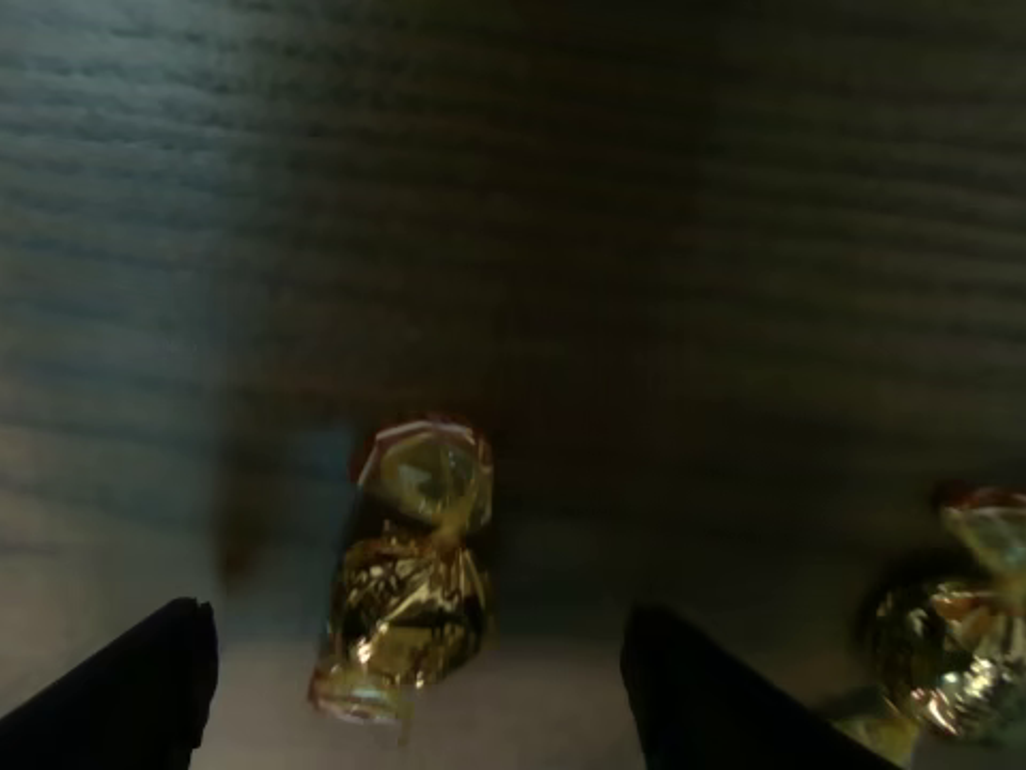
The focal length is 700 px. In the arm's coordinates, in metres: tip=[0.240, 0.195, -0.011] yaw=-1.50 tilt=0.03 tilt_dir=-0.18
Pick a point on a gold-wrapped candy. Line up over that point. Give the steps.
Gold-wrapped candy: pixel (411, 621)
Spot straight below the gripper: (430, 606)
Offset right in the image ≈ -0.003 m
Offset up in the image ≈ 0.003 m
Image right, in the arm's axes = (cos(yaw), sin(yaw)) = (cos(-1.50), sin(-1.50)) = (0.071, -0.997)
Image up, in the arm's axes = (-sin(yaw), cos(yaw)) = (0.997, 0.071)
Move = offset right × image right + offset up × image up = -0.003 × (0.071, -0.997) + 0.003 × (0.997, 0.071) = (0.003, 0.003) m
Target = tip + move = (0.240, 0.195) + (0.003, 0.003) = (0.243, 0.198) m
Distance to move = √(0.003² + 0.003²) = 0.004 m
Lined up already (within 0.02 m)? 0.004 < 0.02, so yes
